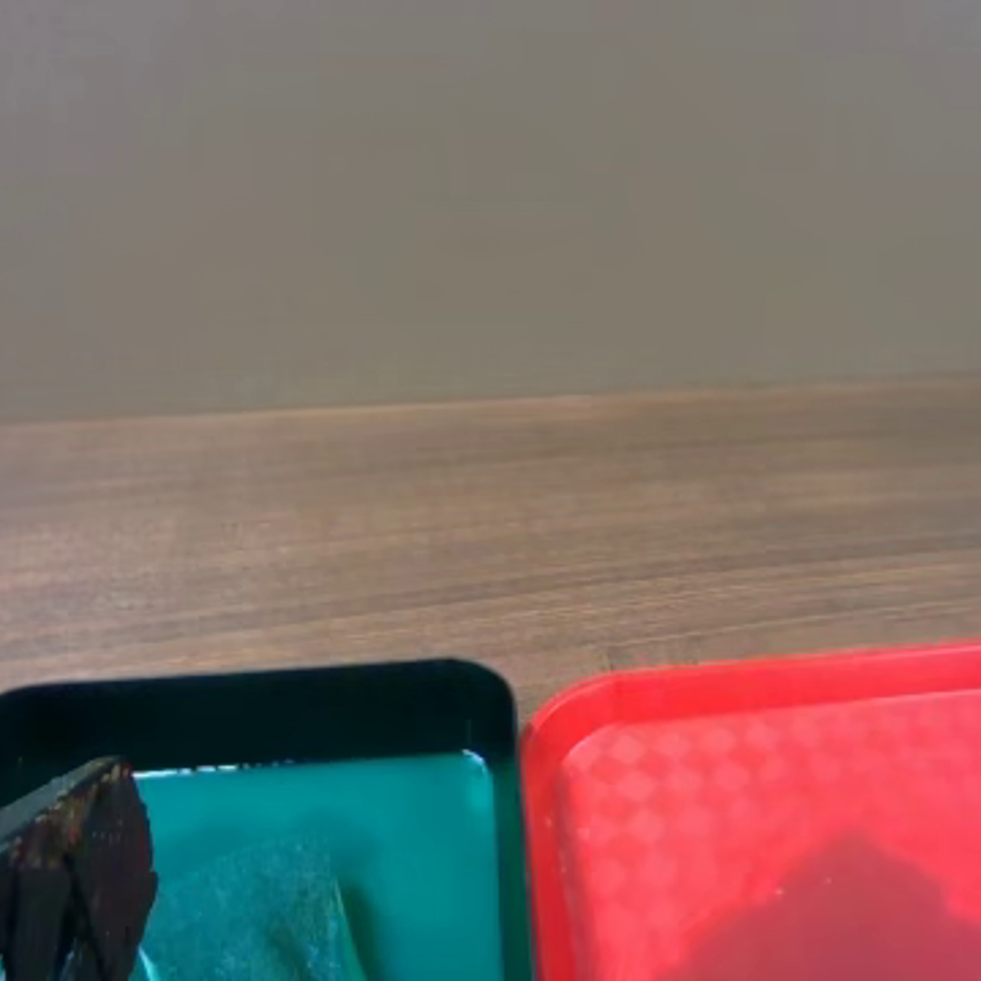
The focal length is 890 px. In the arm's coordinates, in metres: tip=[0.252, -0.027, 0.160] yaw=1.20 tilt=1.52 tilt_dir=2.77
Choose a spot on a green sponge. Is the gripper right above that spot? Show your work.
Green sponge: at (249, 922)
Where the gripper would land: below the image
Gap right in the image: about -0.098 m
Gap up in the image: about 0.100 m
Image right, in the arm's axes = (cos(yaw), sin(yaw)) = (cos(1.20), sin(1.20)) = (0.362, 0.932)
Image up, in the arm's axes = (-sin(yaw), cos(yaw)) = (-0.932, 0.362)
Move = gap right * image right + gap up * image up = -0.098 * (0.362, 0.932) + 0.100 * (-0.932, 0.362) = (-0.129, -0.055) m
Goal = tip + move = (0.252, -0.027) + (-0.129, -0.055) = (0.123, -0.082) m
Length of the move = sqrt((-0.129)^2 + (-0.055)^2) = 0.140 m
Lined up (within 0.02 m)? 0.140 >= 0.02, so no
